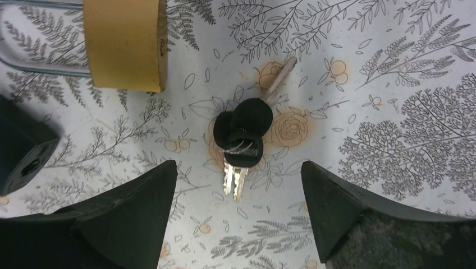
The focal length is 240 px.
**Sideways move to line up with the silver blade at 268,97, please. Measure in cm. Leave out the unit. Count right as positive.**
+2.0

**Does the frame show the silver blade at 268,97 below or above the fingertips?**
Above

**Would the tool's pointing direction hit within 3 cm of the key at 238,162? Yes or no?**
Yes

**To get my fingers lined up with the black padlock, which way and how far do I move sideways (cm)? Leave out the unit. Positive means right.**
-13.6

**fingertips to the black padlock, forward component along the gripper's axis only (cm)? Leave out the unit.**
1.7

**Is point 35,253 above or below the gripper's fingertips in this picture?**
Below

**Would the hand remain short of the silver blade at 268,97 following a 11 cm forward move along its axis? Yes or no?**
No

